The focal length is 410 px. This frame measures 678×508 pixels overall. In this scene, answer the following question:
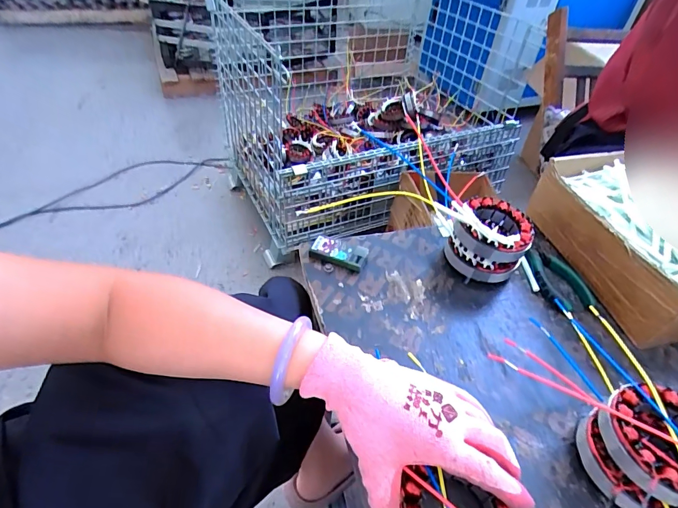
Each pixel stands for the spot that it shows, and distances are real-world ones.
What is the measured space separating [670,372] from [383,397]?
1.133 ft

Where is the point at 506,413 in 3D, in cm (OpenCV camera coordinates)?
(15.4, 14.7, 37.7)

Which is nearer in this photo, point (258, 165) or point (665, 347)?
point (665, 347)

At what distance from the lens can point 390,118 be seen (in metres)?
1.303

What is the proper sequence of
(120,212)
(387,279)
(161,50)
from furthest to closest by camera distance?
(161,50), (120,212), (387,279)

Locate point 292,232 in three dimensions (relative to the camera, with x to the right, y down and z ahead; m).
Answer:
(-0.127, -0.060, 1.118)

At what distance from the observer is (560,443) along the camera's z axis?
1.192 ft

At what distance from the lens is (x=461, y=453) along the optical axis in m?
0.276

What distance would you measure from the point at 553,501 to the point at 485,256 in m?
0.231

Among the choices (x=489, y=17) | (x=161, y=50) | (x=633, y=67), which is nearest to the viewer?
(x=633, y=67)

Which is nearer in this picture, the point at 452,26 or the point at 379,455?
the point at 379,455

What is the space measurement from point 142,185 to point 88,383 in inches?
53.70

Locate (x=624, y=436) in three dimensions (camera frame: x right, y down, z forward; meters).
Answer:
(0.214, 0.137, 0.307)

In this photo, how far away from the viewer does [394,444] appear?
0.278m

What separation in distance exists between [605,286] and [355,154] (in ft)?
2.384

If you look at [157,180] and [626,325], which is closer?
[626,325]

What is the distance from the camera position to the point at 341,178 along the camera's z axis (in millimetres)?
1078

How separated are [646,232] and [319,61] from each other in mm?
1610

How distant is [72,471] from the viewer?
31.2 cm

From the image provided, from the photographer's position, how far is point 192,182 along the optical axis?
153.9 cm

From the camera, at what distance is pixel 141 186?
61.10 inches

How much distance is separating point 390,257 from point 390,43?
129.2cm

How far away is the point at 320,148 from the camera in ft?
4.142
